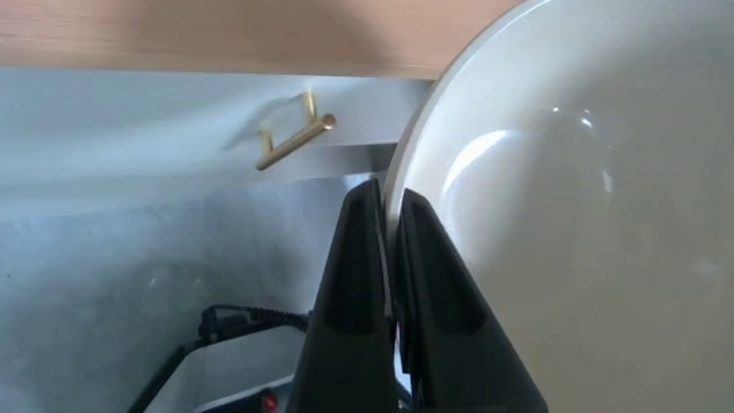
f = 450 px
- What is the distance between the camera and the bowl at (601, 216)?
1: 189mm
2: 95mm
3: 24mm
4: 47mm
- 1: 189mm
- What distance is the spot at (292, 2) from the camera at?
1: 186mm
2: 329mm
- 1: 186mm
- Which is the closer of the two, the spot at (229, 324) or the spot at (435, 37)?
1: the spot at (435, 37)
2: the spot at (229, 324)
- 1: the spot at (435, 37)
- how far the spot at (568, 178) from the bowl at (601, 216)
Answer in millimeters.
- 22mm.
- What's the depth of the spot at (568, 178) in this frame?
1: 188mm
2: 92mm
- 1: 188mm
